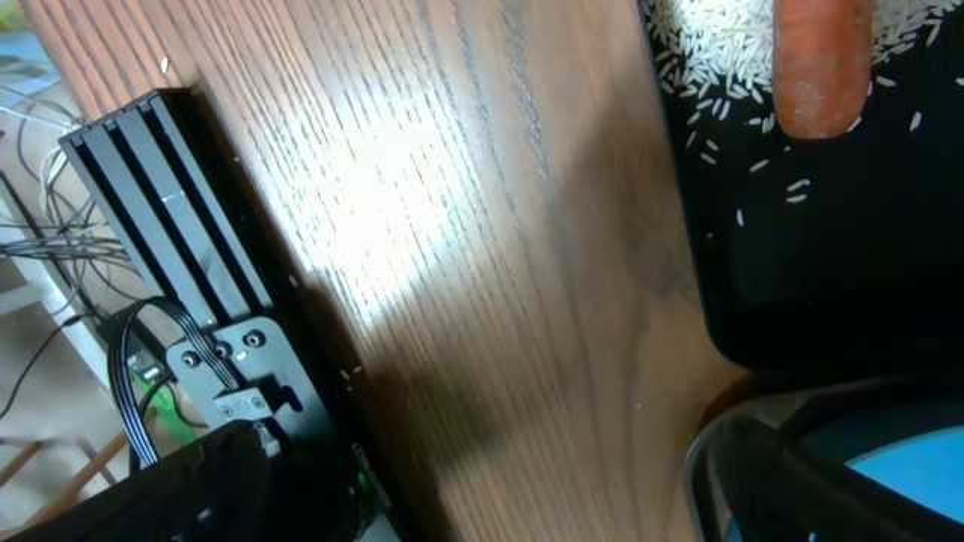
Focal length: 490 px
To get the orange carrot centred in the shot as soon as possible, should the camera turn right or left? right
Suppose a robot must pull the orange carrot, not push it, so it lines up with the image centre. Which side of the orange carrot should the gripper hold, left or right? left
